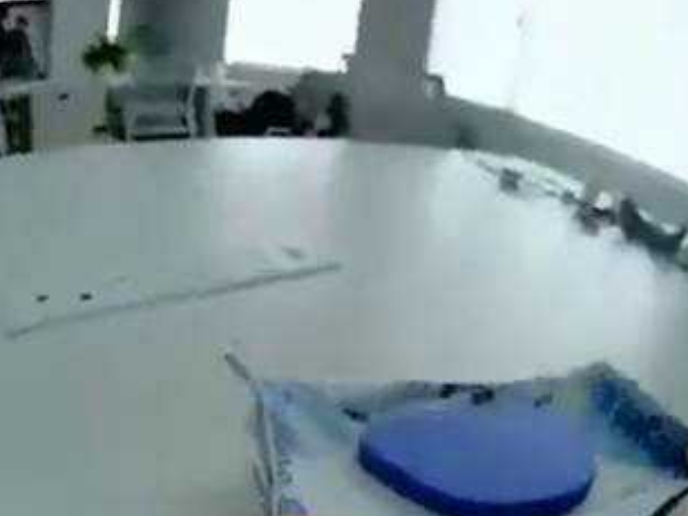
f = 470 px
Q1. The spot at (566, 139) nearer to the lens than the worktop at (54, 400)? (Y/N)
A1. N

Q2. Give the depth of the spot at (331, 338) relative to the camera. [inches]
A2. approx. 12.8 in

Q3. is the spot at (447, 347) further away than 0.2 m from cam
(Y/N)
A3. Y

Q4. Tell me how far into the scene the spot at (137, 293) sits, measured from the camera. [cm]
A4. approx. 32.9 cm

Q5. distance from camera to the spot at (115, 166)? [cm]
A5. approx. 65.5 cm

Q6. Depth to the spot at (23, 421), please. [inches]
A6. approx. 7.5 in

